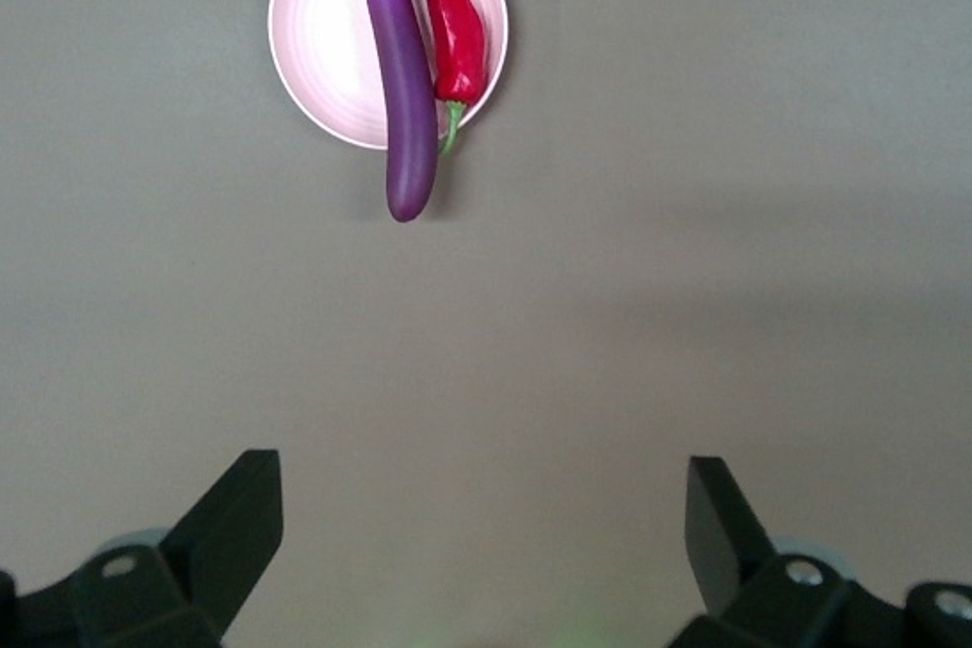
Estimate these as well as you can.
Question: If we only count the gripper's forward direction, how far is the eggplant from the fingertips? Round it. Say it as you would aloud.
Answer: fifteen inches

Question: Do we move right or left to line up with the eggplant?
Answer: left

